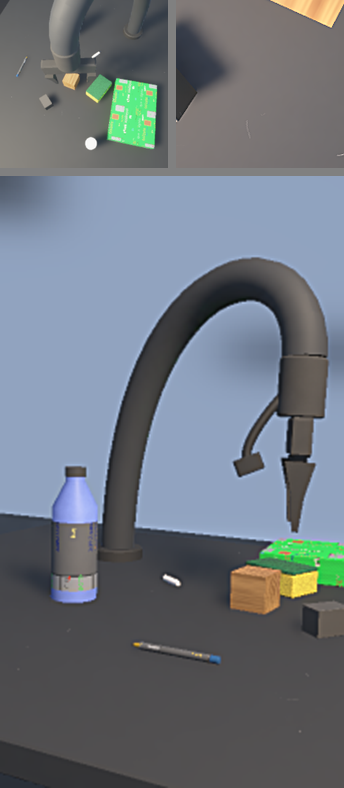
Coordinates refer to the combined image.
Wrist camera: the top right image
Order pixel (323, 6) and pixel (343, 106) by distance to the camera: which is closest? Pixel (323, 6) and pixel (343, 106) differ in depth, and the closer of them is pixel (323, 6).
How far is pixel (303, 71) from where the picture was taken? The distance from the camera to pixel (303, 71) is 20 cm.
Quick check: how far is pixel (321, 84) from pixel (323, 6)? The 3D distance between pixel (321, 84) and pixel (323, 6) comes to 8 cm.
